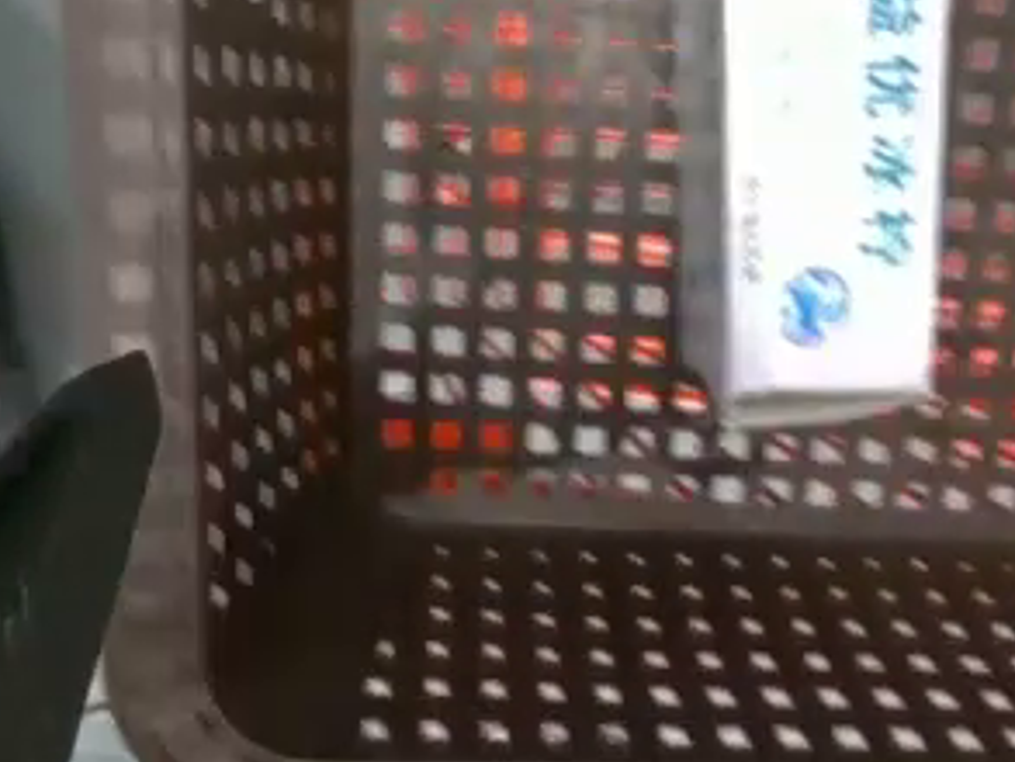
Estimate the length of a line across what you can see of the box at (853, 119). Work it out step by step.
True size ~ 3.7 cm
Edge pixels: (722, 119), (943, 119)
Size in pixels = 943 - 722 = 221 px
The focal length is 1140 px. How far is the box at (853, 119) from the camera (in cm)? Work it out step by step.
Distance = focal length * true size / size in pixels = 1140 * 3.7 / 221 = 19.1 cm
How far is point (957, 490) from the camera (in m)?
0.267
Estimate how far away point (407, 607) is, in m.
0.238
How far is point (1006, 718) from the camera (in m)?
0.218
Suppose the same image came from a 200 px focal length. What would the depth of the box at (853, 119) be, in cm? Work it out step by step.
Distance = focal length * true size / size in pixels = 200 * 3.7 / 221 = 3.3 cm
